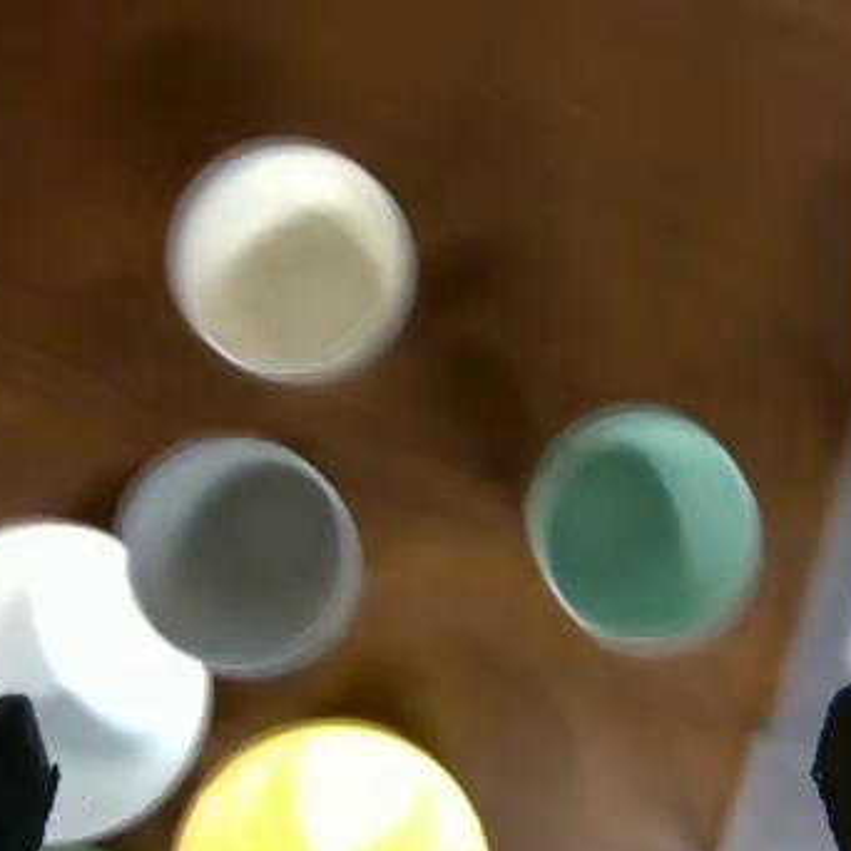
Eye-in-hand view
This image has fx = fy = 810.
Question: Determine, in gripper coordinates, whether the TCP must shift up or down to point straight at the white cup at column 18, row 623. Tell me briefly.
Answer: Shift down.

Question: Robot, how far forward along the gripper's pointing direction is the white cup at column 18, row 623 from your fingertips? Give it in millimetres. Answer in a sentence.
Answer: Measured along the approach axis, the fingertips are short of the white cup at column 18, row 623 by 204 millimetres.

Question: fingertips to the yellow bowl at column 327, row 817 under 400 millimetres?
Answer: yes

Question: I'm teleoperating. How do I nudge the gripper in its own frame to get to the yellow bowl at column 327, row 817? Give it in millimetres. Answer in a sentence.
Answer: It's 50 millimetres left, 224 millimetres down and 173 millimetres forward in the gripper's frame.

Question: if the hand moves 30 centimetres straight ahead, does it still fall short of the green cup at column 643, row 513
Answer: no

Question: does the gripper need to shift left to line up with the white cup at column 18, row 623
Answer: yes

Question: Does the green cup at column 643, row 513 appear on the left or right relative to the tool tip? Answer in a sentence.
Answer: Aligning the TCP with the green cup at column 643, row 513 requires a shift to the right.

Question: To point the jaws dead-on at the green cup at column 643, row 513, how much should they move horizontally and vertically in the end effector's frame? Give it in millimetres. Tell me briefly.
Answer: Move the gripper 87 millimetres right and 107 millimetres down.

